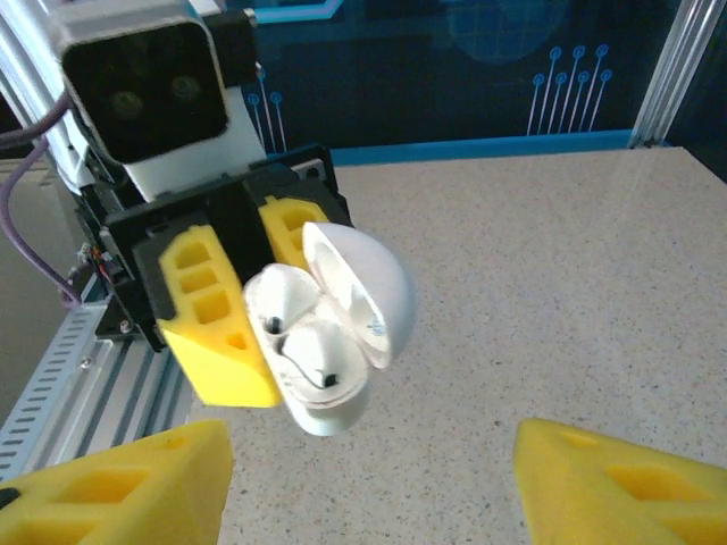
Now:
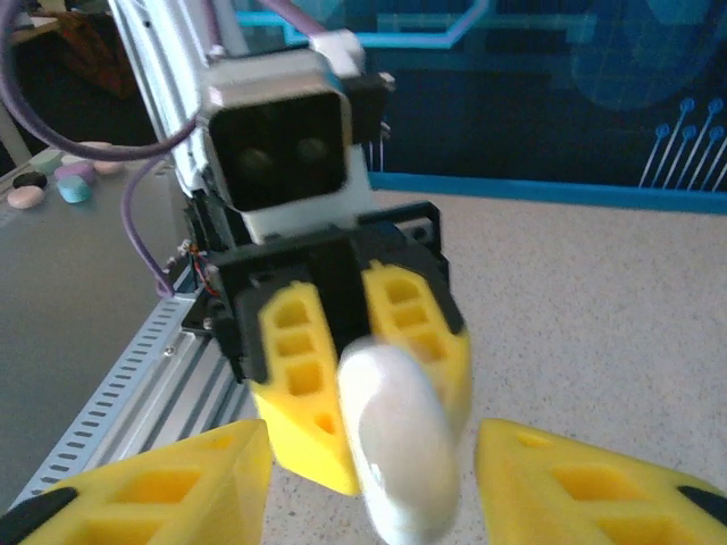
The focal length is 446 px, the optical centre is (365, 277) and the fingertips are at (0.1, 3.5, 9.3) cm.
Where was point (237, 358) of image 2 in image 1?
[150, 324]
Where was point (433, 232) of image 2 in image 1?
[325, 170]
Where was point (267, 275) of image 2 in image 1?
[162, 226]
